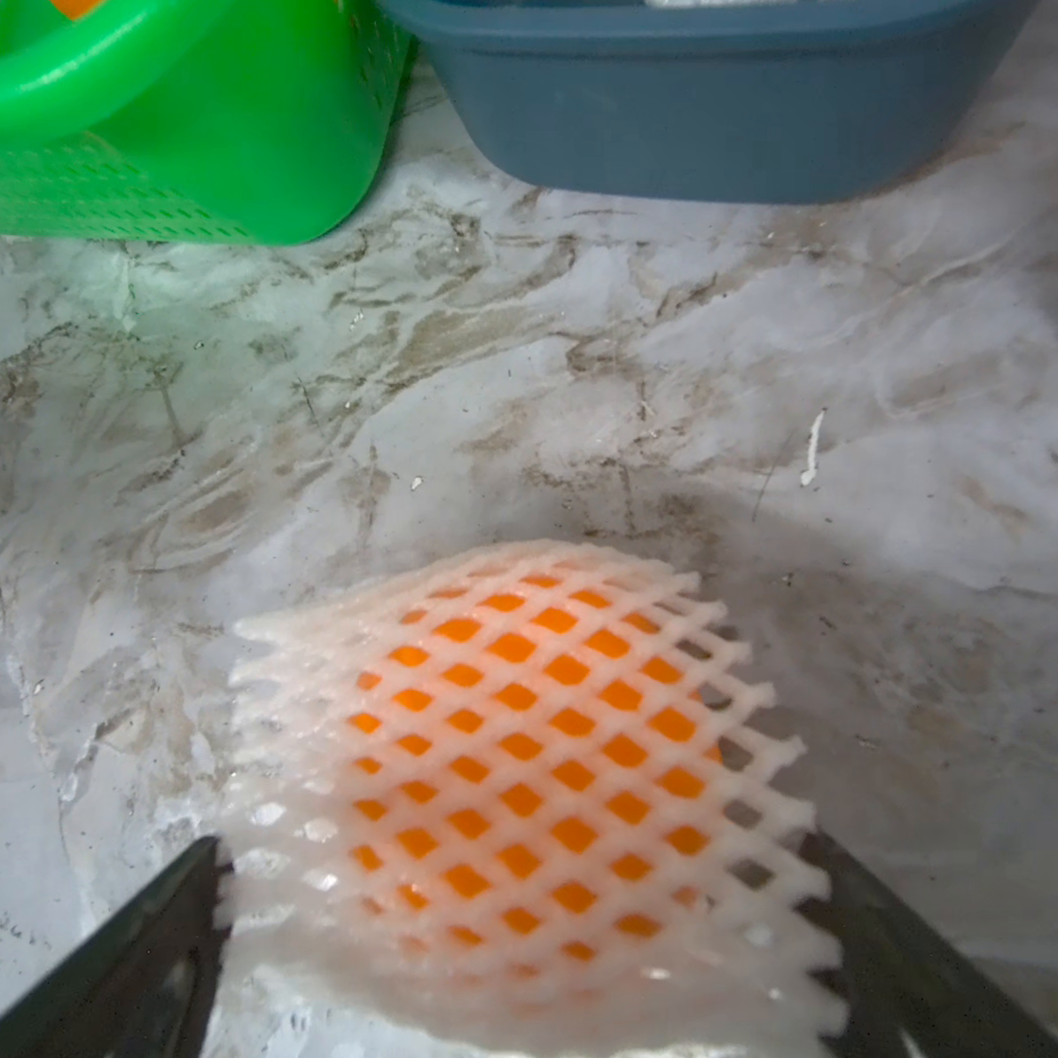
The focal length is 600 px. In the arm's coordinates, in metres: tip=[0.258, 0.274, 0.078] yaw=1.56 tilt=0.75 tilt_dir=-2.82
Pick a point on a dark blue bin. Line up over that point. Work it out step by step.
Dark blue bin: pixel (801, 100)
Where the gripper would land: (587, 797)
Error right in the image ≈ 0.057 m
Error up in the image ≈ 0.137 m
Image right, in the arm's axes = (cos(yaw), sin(yaw)) = (cos(1.56), sin(1.56)) = (0.011, 1.000)
Image up, in the arm's axes = (-sin(yaw), cos(yaw)) = (-1.000, 0.011)
Move = error right * image right + error up * image up = 0.057 * (0.011, 1.000) + 0.137 * (-1.000, 0.011) = (-0.136, 0.059) m
Goal = tip + move = (0.258, 0.274) + (-0.136, 0.059) = (0.122, 0.333) m
Distance to move = sqrt((-0.136)^2 + 0.059^2) = 0.148 m
Lined up to begin with (within 0.02 m)? 0.148 >= 0.02, so no
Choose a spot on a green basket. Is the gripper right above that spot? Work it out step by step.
Green basket: pixel (162, 119)
Where the gripper would land: (587, 797)
Error right in the image ≈ -0.084 m
Error up in the image ≈ 0.145 m
Image right, in the arm's axes = (cos(yaw), sin(yaw)) = (cos(1.56), sin(1.56)) = (0.011, 1.000)
Image up, in the arm's axes = (-sin(yaw), cos(yaw)) = (-1.000, 0.011)
Move = error right * image right + error up * image up = -0.084 * (0.011, 1.000) + 0.145 * (-1.000, 0.011) = (-0.146, -0.082) m
Goal = tip + move = (0.258, 0.274) + (-0.146, -0.082) = (0.112, 0.192) m
Distance to move = sqrt((-0.146)^2 + (-0.082)^2) = 0.167 m
Lined up (within 0.02 m)? 0.167 >= 0.02, so no
